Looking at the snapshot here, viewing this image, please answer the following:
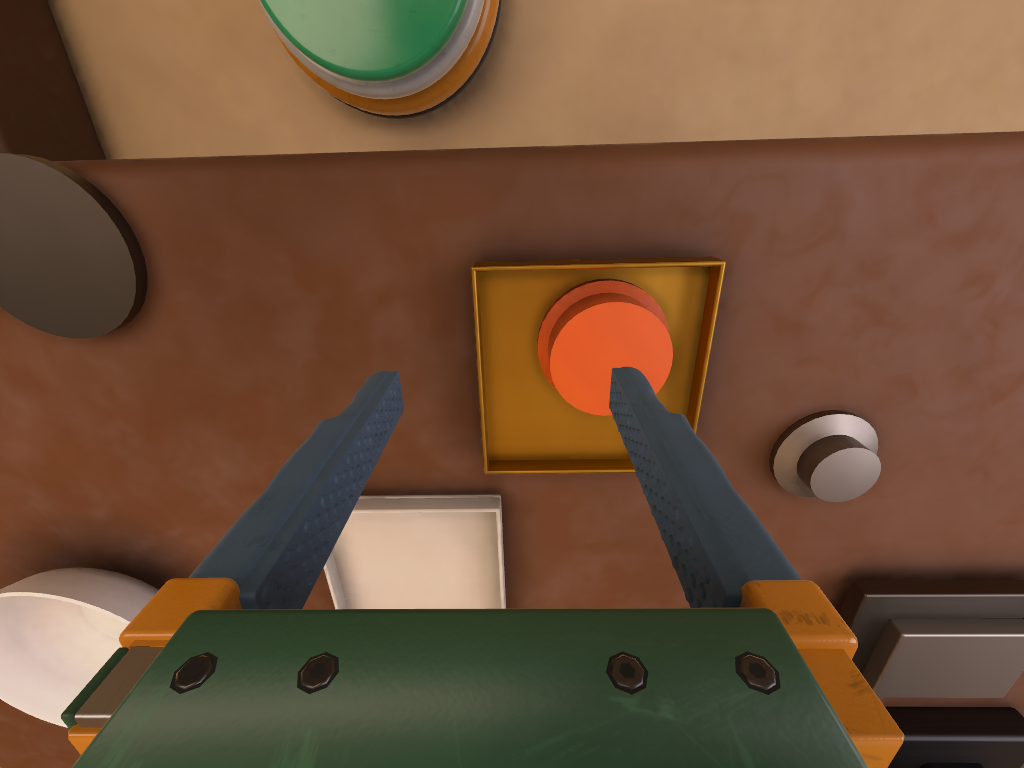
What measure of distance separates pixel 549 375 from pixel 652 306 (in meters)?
0.073

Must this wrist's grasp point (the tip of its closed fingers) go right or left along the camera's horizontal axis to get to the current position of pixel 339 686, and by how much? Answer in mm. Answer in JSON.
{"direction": "left", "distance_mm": 18}

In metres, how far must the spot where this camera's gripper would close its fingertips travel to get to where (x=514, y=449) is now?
0.143

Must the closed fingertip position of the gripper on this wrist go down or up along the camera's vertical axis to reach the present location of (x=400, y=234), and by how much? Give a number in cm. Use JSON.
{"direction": "up", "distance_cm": 8.9}

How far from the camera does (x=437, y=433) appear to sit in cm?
31.0

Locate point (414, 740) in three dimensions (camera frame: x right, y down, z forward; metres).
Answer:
(-0.010, 0.037, 0.045)

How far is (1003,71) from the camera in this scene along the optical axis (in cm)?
85.0

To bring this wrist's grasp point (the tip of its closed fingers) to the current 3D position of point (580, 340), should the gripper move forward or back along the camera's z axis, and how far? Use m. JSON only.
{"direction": "forward", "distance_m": 0.068}

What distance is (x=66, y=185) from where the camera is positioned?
0.237 m

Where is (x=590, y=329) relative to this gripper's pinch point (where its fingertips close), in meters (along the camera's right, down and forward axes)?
(0.045, -0.031, 0.065)

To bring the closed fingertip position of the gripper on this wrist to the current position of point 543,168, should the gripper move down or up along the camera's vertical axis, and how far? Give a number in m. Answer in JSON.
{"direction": "up", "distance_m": 0.120}

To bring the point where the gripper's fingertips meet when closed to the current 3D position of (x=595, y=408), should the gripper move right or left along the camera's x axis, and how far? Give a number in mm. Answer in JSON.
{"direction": "right", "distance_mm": 51}

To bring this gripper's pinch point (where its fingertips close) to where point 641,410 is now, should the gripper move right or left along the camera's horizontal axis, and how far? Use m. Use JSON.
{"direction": "right", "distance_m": 0.042}

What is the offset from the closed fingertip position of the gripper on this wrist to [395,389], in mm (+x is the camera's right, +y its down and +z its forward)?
(-40, 0, -9)

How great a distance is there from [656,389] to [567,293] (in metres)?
0.075

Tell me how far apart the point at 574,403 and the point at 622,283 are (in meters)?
0.074

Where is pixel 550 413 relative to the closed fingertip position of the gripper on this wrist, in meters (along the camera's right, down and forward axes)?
(0.028, 0.018, 0.124)

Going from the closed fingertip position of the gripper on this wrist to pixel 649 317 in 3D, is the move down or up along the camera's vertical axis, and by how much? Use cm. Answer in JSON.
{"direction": "up", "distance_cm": 3.7}

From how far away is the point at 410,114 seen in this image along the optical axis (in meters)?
0.848

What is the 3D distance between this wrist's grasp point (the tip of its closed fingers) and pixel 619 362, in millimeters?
96
